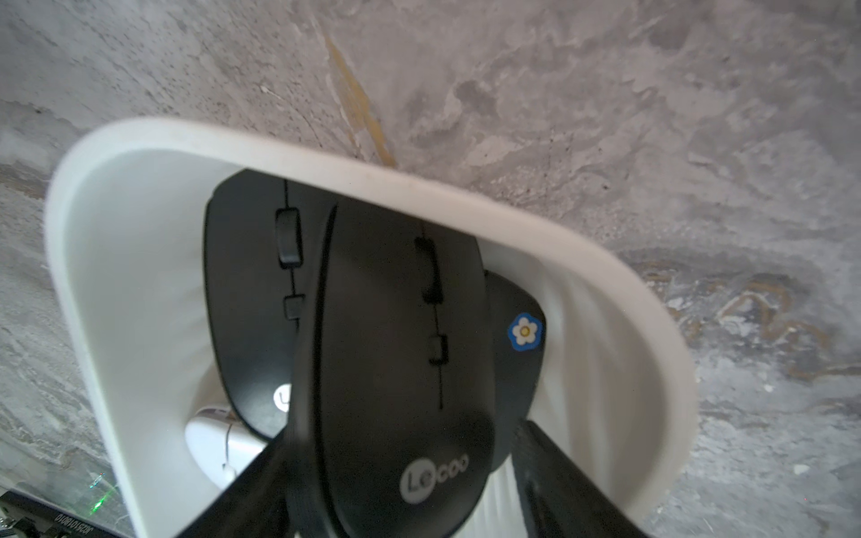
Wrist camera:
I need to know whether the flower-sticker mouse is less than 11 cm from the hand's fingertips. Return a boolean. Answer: true
